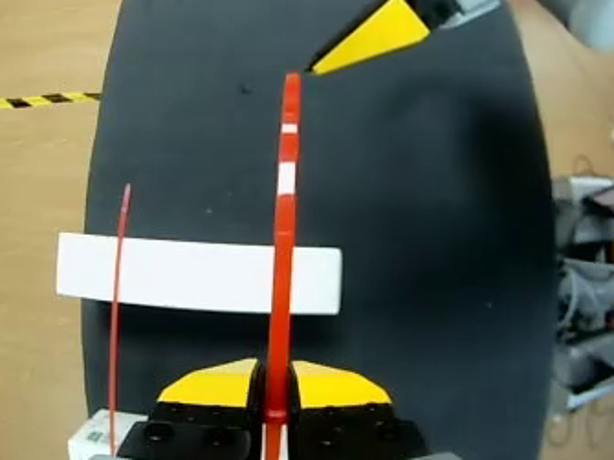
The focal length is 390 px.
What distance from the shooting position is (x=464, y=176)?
1.705 ft

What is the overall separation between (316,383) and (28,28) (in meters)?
1.836

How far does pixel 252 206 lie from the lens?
47.1 cm

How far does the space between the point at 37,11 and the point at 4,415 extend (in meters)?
1.685

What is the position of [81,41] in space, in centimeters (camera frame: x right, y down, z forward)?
(-88.3, -73.2, 120.8)

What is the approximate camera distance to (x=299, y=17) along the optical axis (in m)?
0.510

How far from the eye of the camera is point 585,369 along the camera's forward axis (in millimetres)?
1008

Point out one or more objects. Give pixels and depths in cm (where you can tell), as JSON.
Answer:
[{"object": "black mat", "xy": [455, 219], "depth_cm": 51.0}, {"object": "red tape strap", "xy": [283, 219]}]

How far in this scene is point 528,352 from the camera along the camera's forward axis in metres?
0.509

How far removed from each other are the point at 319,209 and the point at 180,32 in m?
0.321

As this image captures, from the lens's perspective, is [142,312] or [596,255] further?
[596,255]

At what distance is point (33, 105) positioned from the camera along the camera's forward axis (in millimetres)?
1156

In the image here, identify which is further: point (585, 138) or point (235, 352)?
point (585, 138)

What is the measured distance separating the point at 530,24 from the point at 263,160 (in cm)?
190.3

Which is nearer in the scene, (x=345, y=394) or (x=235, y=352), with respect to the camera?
(x=345, y=394)

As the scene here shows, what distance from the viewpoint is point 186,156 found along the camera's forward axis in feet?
1.523

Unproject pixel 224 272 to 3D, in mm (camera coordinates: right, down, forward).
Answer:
(-75, 39, 351)

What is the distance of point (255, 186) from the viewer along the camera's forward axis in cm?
47.4
